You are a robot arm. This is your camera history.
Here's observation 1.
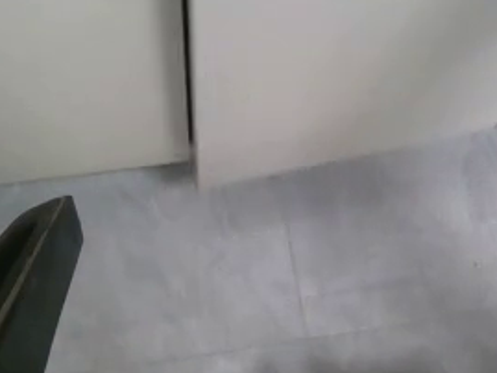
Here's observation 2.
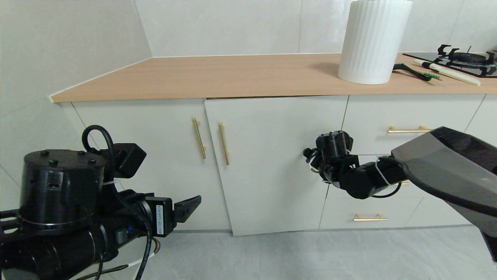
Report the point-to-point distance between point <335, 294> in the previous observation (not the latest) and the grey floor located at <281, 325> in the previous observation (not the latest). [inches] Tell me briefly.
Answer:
Around 3.2 in, point to point.
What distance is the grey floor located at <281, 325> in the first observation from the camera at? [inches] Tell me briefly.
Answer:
Estimated at 29.6 in.
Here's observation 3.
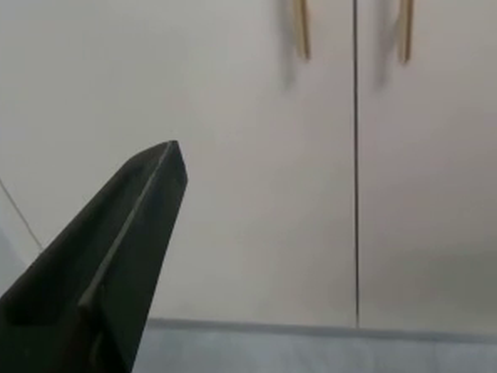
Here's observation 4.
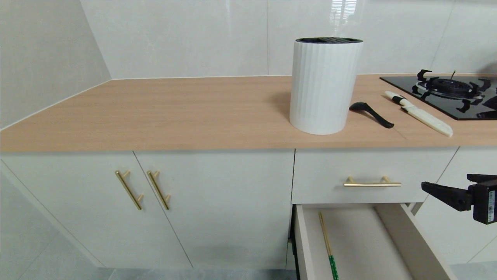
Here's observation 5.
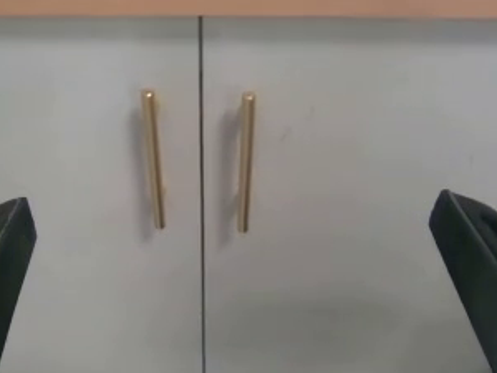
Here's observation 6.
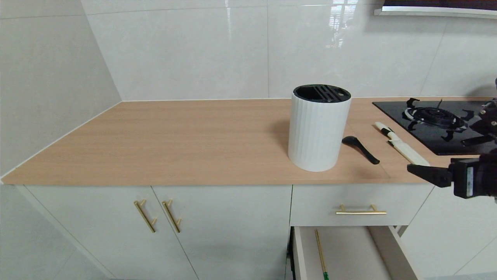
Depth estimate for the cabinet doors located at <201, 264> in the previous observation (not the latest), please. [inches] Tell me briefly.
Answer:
It's roughly 21.2 in from the lens.
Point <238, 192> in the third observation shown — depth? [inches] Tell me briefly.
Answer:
Roughly 21.7 in from the viewpoint.
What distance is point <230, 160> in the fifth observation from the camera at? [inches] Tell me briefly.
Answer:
18.1 in from the camera.
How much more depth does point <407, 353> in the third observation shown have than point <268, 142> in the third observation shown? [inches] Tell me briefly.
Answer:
Estimated 10.1 in.
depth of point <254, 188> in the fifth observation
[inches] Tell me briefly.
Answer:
It's about 18.9 in away.
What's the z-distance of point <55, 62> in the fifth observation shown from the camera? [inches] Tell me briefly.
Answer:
Its depth is about 15.7 in.
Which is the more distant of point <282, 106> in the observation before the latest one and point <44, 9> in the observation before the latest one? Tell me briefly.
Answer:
Point <282, 106> in the observation before the latest one sits farther back.
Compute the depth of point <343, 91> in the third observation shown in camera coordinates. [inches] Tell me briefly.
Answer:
Depth: 17.4 in.
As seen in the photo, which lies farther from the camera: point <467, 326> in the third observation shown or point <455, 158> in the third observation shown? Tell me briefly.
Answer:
It's point <467, 326> in the third observation shown.
